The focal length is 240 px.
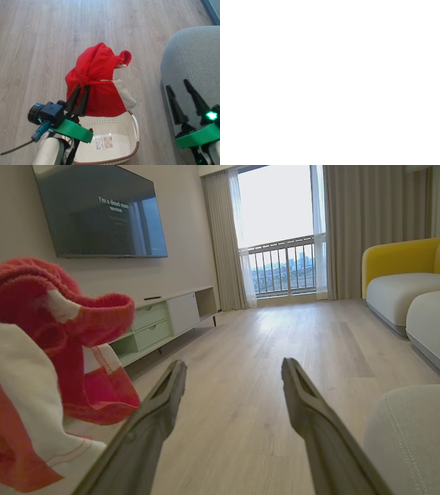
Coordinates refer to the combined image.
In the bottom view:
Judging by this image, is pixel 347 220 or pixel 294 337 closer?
pixel 294 337

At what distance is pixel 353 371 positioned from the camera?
127.0 centimetres

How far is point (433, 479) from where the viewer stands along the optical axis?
0.882ft

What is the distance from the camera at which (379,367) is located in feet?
4.13

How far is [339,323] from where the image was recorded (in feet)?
7.03

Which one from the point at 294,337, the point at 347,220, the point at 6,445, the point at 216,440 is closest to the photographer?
the point at 6,445

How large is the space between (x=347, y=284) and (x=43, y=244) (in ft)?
10.93

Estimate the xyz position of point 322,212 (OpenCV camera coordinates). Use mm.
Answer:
(1393, -1597, 3152)

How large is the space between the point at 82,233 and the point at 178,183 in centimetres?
174.1

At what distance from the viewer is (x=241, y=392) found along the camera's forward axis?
50.02 inches

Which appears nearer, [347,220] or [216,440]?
[216,440]

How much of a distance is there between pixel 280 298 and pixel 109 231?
99.46 inches

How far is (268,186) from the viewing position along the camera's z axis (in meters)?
3.30

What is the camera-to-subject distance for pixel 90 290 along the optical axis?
5.573ft

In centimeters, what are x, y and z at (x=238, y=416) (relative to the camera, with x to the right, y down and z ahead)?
(8.6, 39.0, 107.4)

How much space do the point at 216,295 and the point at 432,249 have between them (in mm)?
2641

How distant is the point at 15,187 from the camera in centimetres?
125.8
